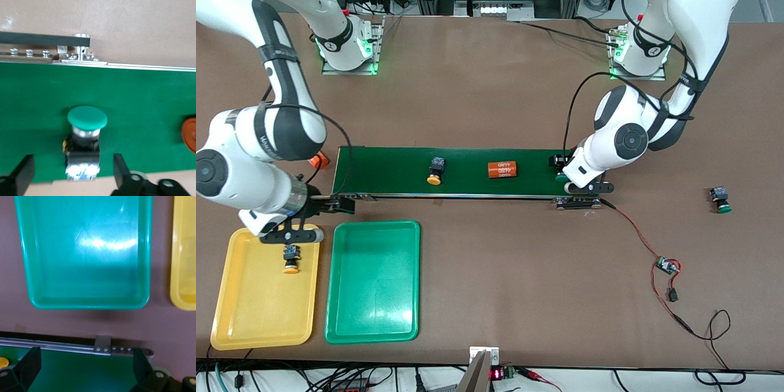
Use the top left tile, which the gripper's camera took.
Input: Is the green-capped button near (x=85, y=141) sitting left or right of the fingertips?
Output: Right for the green-capped button near (x=85, y=141).
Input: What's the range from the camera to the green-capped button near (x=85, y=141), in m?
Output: It's roughly 0.164 m from the lens.
